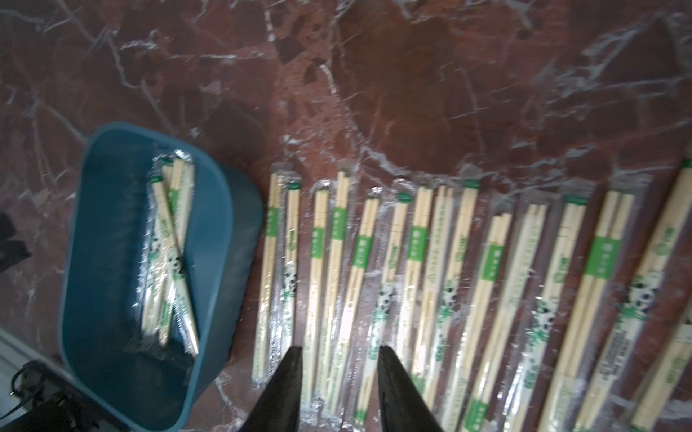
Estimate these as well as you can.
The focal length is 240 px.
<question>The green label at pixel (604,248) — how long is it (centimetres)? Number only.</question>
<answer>2.7</answer>
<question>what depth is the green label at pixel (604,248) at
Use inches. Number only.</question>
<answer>6.7</answer>
